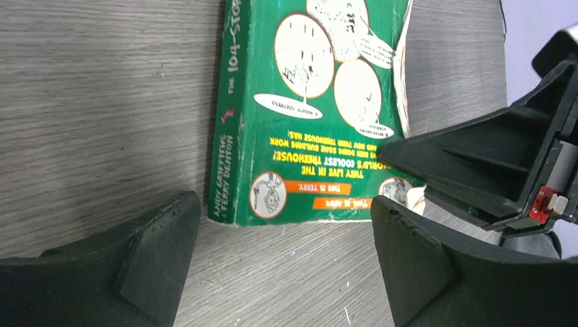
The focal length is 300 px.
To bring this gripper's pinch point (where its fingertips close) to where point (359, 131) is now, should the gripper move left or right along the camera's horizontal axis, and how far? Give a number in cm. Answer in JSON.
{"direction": "right", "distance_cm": 4.7}

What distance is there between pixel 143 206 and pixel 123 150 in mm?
27

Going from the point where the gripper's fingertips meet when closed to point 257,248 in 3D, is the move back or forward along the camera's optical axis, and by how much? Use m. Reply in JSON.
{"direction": "forward", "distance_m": 0.025}

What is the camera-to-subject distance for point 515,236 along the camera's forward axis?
18.2 cm

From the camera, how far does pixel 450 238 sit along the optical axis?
0.286ft

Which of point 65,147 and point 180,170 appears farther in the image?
point 180,170

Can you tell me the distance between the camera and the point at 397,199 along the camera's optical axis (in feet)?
0.660

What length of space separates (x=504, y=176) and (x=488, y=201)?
20 mm

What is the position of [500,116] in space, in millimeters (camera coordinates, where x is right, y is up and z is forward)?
(128, 30, 176)

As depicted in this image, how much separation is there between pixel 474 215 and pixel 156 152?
193 mm

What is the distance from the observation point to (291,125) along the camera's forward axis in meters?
0.154

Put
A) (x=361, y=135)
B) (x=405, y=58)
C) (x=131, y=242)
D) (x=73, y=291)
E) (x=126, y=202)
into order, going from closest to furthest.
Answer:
(x=73, y=291)
(x=131, y=242)
(x=126, y=202)
(x=361, y=135)
(x=405, y=58)

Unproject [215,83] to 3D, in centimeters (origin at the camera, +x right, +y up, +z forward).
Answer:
(-3.9, 4.4, 15.6)

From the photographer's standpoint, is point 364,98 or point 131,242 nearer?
point 131,242

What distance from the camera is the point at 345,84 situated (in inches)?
7.00

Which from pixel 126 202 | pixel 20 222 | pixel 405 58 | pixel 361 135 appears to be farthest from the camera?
pixel 405 58

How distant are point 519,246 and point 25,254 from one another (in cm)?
51.1

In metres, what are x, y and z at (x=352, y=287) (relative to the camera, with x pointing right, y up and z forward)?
(0.050, -0.094, 0.227)

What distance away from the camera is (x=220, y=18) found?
157 millimetres

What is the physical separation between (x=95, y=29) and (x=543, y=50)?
0.289m

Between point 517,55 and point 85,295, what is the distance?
21.33 inches

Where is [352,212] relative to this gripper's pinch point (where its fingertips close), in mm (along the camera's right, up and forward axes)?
(41, -11, 30)

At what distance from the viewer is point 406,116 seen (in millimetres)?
212

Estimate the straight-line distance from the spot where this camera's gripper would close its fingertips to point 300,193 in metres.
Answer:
0.012

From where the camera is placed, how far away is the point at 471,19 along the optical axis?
344 millimetres

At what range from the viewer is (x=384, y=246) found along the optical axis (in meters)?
0.128

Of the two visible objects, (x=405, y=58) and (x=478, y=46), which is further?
(x=478, y=46)
